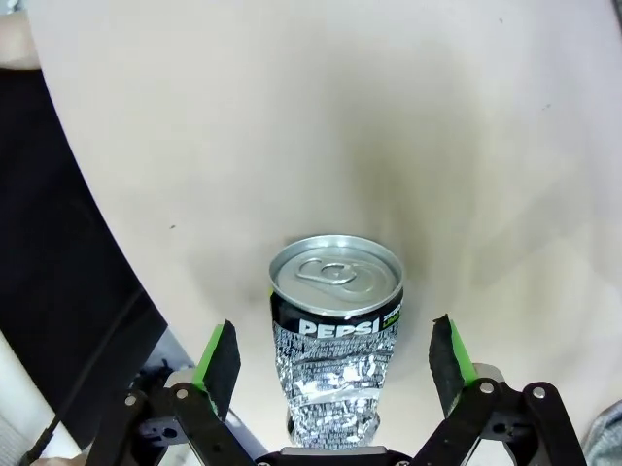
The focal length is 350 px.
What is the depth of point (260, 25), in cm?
11.6
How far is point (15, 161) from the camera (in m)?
0.18
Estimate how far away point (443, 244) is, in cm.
14.2
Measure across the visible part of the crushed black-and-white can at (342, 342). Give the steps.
True size: about 4.5 cm
Opposite edges: (274, 342), (395, 342)
Size in the image = 395 - 274 = 121 px
